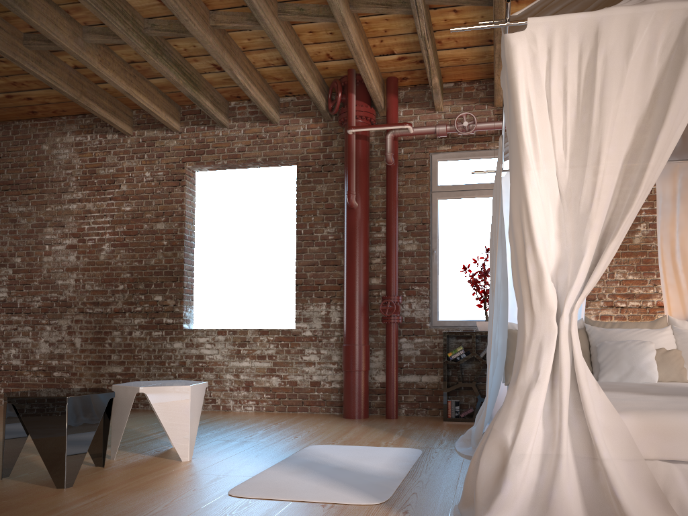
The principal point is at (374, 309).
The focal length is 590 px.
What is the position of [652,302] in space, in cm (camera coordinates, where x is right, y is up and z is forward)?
(261, 6, 554)

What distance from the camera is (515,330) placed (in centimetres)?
438

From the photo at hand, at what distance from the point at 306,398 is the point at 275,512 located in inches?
137

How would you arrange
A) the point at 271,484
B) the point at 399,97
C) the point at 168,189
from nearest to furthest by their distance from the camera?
1. the point at 271,484
2. the point at 399,97
3. the point at 168,189

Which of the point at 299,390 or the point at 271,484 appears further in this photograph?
the point at 299,390

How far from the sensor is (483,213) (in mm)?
5986

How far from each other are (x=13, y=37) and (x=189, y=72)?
4.75ft

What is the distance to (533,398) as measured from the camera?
2297mm

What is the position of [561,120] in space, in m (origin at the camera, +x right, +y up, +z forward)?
(0.76, 0.76, 2.40)

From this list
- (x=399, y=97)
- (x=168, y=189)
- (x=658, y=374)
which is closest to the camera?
(x=658, y=374)

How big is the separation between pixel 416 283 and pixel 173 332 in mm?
2735

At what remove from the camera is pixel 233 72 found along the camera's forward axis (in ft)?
17.3

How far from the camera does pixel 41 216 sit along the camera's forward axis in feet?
22.7

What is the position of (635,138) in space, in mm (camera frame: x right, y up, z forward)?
(1040, 680, 2354)

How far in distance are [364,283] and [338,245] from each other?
61 centimetres

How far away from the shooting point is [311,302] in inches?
245

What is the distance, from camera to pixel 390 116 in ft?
19.3

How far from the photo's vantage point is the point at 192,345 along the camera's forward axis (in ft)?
21.2

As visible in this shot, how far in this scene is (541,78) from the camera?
238 centimetres

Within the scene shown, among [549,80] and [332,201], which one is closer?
[549,80]

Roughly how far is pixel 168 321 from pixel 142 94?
7.75 feet

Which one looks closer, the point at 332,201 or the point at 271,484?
the point at 271,484

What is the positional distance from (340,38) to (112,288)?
372 centimetres
